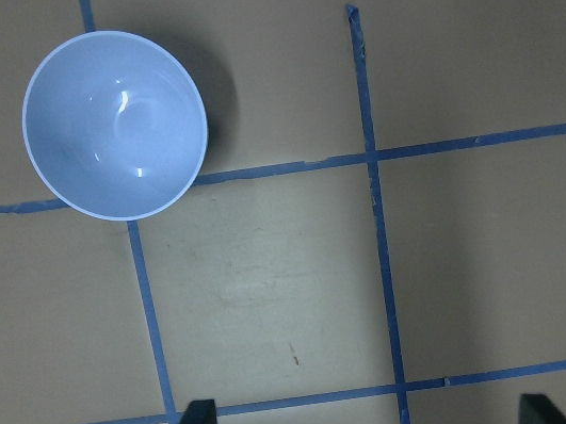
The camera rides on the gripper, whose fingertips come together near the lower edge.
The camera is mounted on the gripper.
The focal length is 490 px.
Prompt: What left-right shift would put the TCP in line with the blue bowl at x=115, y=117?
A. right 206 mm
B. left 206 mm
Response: B

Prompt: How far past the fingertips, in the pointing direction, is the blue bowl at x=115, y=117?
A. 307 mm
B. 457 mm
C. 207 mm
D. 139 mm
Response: A

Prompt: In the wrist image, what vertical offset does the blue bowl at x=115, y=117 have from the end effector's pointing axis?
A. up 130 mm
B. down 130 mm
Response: A

